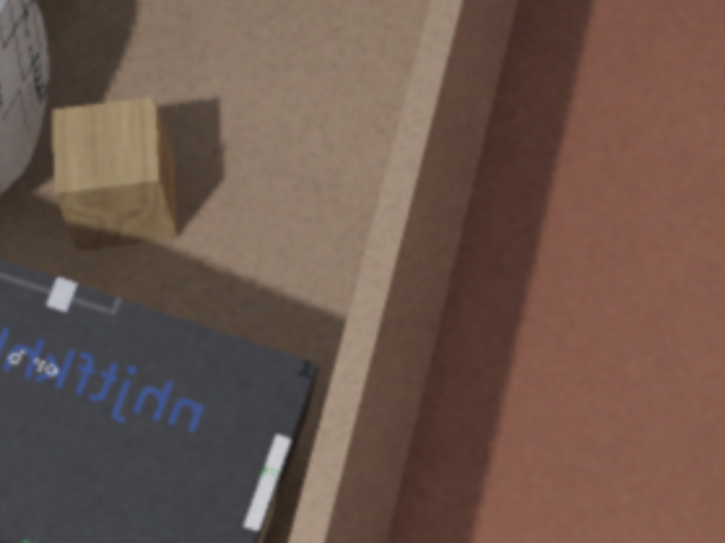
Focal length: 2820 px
<question>what is distance between the surface at 575,29 and the block located at 115,175
A) 263 millimeters
B) 169 millimeters
C) 70 millimeters
D) 109 millimeters</question>
<answer>B</answer>
<question>Can you estimate how far the surface at 29,209 is from the surface at 671,48?
A) 221 millimeters
B) 132 millimeters</question>
<answer>A</answer>
<question>Estimate depth: the block located at 115,175.
A) 1629 millimeters
B) 508 millimeters
C) 909 millimeters</question>
<answer>C</answer>
<question>Pick the nearer of the surface at 167,461 and the surface at 362,84.
A) the surface at 167,461
B) the surface at 362,84</question>
<answer>A</answer>
<question>From the camera, how far is the surface at 300,240?
A) 927 millimeters
B) 1849 millimeters</question>
<answer>A</answer>
<question>Give me the depth of the surface at 671,48.
A) 956 millimeters
B) 2069 millimeters</question>
<answer>A</answer>
<question>More than 400 millimeters between the camera and the surface at 29,209?
A) No
B) Yes</question>
<answer>B</answer>
<question>How far back from the lens is the surface at 575,29?
A) 527 millimeters
B) 965 millimeters</question>
<answer>B</answer>
